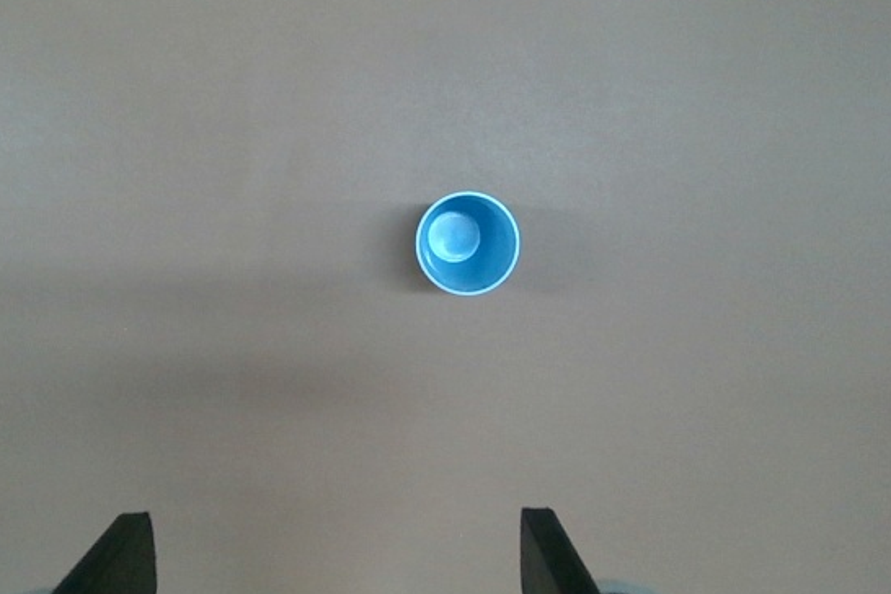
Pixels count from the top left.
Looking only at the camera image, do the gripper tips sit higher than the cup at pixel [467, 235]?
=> No.
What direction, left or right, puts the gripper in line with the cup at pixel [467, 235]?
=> From what I can see, right.
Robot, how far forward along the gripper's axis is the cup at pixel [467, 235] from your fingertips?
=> Close to 16.6 in.
